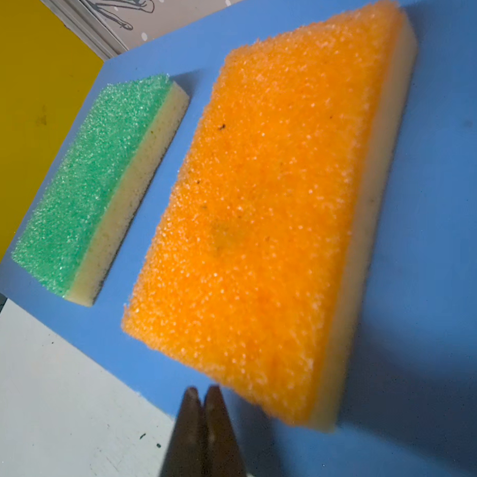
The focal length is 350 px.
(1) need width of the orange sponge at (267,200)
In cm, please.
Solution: 6.9 cm.
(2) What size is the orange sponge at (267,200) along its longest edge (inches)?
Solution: 4.3 in.
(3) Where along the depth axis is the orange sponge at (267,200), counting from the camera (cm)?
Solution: 10.2 cm.
